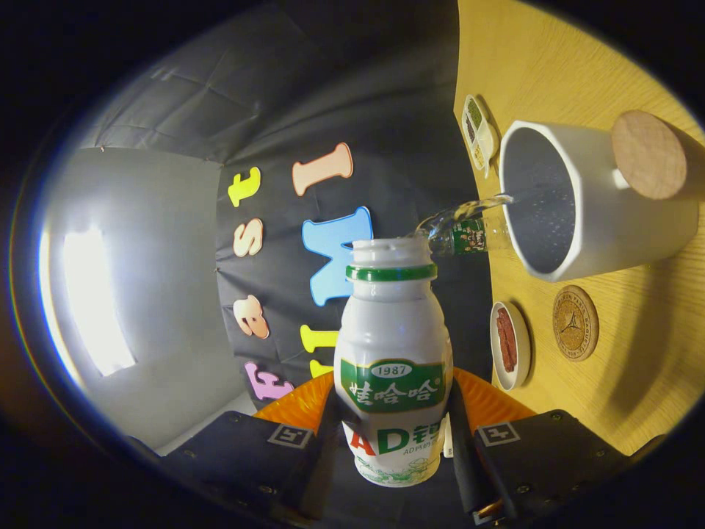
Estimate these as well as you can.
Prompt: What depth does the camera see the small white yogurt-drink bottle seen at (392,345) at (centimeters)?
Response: 8.6

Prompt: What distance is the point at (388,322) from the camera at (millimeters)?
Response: 90

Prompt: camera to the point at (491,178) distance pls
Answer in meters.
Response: 0.372

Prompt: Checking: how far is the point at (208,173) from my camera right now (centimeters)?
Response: 124.6

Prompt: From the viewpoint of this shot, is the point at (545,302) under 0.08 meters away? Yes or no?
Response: no

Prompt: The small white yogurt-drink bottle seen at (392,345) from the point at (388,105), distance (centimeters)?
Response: 101.7

